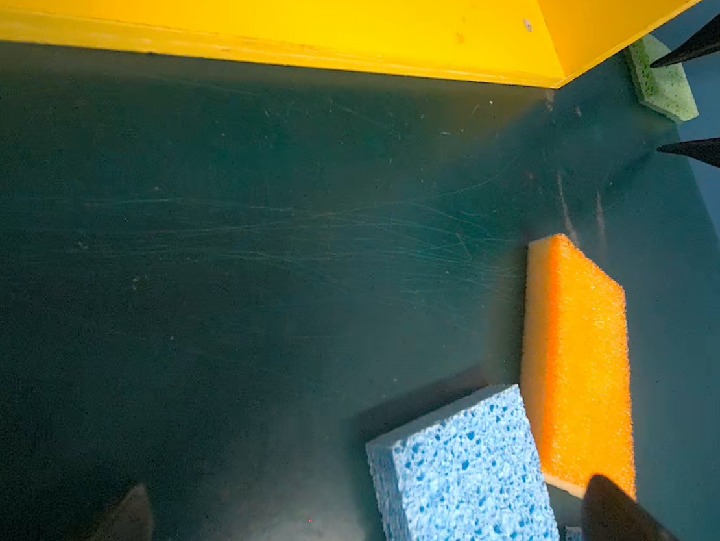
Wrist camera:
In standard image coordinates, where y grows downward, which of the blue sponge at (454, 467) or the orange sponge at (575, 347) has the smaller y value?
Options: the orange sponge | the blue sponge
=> the orange sponge
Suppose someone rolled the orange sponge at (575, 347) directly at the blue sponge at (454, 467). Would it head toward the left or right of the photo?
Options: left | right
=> left
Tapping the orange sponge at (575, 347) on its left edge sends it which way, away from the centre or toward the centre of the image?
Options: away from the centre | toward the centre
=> away from the centre
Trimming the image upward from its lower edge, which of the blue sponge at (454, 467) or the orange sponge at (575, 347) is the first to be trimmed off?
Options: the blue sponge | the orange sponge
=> the blue sponge
